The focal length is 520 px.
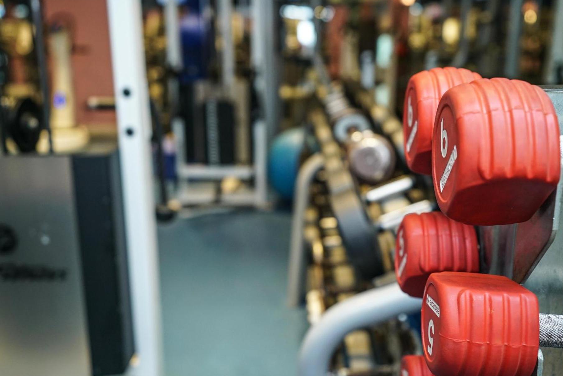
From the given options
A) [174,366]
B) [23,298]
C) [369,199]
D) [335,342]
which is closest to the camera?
[335,342]

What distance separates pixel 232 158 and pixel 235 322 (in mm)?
2367

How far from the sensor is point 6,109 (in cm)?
157

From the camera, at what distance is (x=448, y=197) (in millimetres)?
546

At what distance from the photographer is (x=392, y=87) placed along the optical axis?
5453 millimetres

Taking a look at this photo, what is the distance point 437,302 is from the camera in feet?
1.93

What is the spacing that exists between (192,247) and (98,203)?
2.50 m

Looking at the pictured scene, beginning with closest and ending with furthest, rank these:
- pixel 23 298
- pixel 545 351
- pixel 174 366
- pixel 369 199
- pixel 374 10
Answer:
pixel 545 351 → pixel 23 298 → pixel 369 199 → pixel 174 366 → pixel 374 10

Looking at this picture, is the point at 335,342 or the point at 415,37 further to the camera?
the point at 415,37

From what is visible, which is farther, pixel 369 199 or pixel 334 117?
pixel 334 117

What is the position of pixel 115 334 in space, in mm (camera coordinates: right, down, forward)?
(-523, 461, 1620)

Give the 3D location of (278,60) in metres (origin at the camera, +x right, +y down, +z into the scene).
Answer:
(-0.03, -1.34, 5.48)

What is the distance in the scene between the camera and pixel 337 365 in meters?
2.06

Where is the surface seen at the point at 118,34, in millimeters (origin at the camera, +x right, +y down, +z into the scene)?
(-460, -433, 1467)

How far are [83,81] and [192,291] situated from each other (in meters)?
1.66

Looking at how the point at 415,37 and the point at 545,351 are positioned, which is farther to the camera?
the point at 415,37

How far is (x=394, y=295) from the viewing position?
1130mm

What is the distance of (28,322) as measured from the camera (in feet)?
5.37

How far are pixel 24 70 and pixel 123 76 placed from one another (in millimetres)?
4040

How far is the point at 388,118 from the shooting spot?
268cm

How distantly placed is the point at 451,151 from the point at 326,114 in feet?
9.38

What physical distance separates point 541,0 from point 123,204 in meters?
9.72

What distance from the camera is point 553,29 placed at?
12.8 ft
